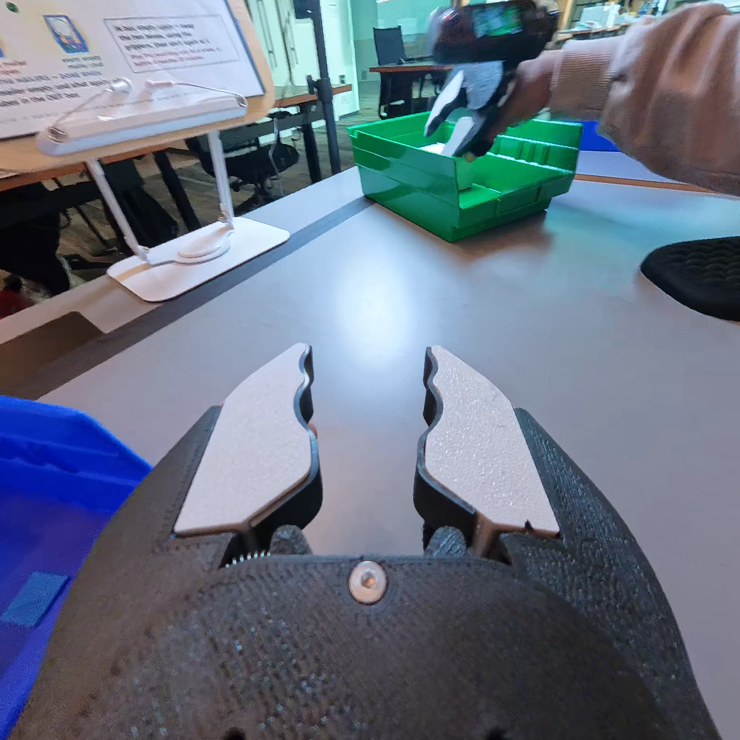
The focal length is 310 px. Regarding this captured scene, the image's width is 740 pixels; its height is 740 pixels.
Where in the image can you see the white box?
[434, 147]

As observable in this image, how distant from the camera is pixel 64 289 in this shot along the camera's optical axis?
1.69 metres

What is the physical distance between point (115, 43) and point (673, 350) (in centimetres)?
58.6

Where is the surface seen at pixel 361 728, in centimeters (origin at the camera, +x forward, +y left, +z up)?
(3.7, 0.1, -4.3)

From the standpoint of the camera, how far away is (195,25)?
34.0 cm

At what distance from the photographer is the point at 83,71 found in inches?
11.36

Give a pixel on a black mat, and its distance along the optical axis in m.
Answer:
[700,272], 0.302 m

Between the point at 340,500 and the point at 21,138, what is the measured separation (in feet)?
1.34

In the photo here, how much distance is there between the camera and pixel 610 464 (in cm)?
19.9

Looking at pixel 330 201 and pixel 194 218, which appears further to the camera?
pixel 194 218

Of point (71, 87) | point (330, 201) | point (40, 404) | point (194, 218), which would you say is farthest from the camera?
point (194, 218)

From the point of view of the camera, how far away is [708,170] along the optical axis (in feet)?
1.00

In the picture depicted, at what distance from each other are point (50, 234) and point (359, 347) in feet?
6.74

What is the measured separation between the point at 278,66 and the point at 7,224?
4787 mm

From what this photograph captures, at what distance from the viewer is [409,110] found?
2921 mm

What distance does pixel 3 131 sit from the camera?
0.26 meters

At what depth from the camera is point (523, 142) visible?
1.542 ft

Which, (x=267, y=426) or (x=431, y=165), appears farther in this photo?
(x=431, y=165)

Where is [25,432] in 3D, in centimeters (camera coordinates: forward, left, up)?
(14.6, 16.2, -2.9)

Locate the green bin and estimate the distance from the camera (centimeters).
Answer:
(420, 192), 42.7 centimeters

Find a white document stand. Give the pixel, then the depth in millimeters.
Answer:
(192,256), 438 millimeters

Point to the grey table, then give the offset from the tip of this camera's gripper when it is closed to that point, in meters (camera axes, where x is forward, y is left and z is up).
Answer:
(400, 288), offset (0.215, -0.036, 0.085)

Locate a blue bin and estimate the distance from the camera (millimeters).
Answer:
(48, 480), 184 millimeters
